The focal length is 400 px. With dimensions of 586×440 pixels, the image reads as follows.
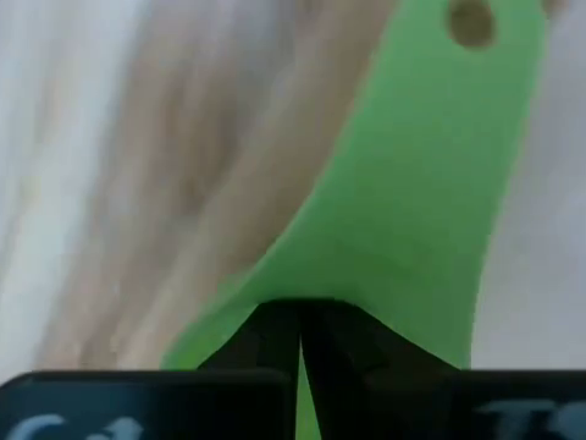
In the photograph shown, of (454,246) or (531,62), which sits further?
(454,246)

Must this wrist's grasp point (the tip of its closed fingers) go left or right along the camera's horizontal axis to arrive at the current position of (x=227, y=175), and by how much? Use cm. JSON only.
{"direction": "left", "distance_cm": 1.9}

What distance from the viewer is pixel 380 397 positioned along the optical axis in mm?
52

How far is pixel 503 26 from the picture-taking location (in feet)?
0.306

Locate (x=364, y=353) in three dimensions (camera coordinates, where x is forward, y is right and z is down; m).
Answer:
(0.064, 0.011, 0.021)

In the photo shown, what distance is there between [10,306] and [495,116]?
0.167 meters

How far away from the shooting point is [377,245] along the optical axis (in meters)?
0.116

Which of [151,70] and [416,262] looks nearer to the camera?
[151,70]

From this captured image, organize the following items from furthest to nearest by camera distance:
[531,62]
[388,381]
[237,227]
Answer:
[237,227] → [531,62] → [388,381]

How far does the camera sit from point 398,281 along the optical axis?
11.9cm

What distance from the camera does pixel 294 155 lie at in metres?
0.107

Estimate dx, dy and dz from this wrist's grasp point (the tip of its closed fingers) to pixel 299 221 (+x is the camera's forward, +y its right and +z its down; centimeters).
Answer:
(0.2, 0.1, -2.0)

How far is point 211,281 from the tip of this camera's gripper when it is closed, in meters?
0.032

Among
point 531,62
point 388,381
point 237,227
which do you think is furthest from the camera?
point 237,227

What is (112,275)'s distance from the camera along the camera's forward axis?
5.02 inches

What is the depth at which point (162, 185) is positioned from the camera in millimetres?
113

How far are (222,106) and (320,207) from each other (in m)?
0.037

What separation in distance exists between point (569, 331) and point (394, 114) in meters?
0.091

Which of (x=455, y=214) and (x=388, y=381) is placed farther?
(x=455, y=214)

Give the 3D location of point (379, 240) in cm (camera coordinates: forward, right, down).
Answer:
(11.5, 2.4, 0.6)

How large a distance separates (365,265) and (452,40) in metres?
0.060

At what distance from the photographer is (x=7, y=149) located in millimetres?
109

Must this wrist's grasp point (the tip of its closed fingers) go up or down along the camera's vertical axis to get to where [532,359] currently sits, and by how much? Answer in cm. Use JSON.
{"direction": "down", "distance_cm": 2.6}

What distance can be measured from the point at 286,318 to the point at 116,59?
77 mm

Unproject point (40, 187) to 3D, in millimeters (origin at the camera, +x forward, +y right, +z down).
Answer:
(114, -77, -10)

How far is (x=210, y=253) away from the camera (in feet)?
0.401

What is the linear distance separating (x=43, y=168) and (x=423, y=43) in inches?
4.27
